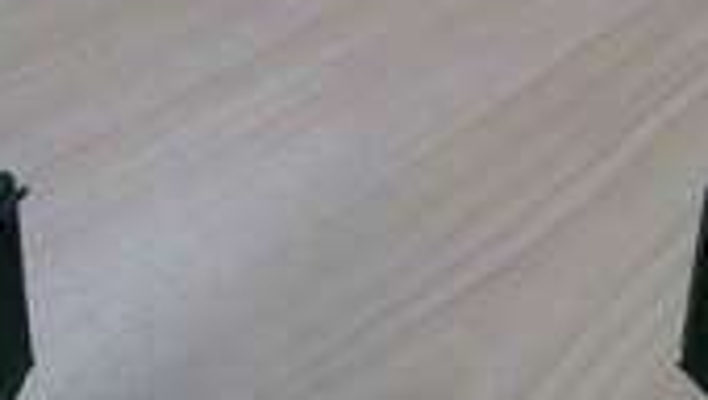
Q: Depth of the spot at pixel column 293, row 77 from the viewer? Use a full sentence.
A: From the viewpoint of this photo, the spot at pixel column 293, row 77 is 18.5 cm away.
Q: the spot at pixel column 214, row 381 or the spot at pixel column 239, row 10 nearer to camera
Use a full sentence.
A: Out of the spot at pixel column 214, row 381 and the spot at pixel column 239, row 10, closest to the camera is the spot at pixel column 214, row 381.
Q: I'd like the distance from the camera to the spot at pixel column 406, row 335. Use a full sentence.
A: In this image, the depth of the spot at pixel column 406, row 335 is roughly 16.3 cm.
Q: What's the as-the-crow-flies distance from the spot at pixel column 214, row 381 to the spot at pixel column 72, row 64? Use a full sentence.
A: The straight-line distance between the spot at pixel column 214, row 381 and the spot at pixel column 72, row 64 is 6.8 cm.
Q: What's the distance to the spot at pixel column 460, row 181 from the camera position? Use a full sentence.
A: From the lens, the spot at pixel column 460, row 181 is about 18.4 cm away.
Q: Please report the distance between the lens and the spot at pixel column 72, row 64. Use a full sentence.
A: The z-distance from the camera to the spot at pixel column 72, row 64 is 17.1 cm.
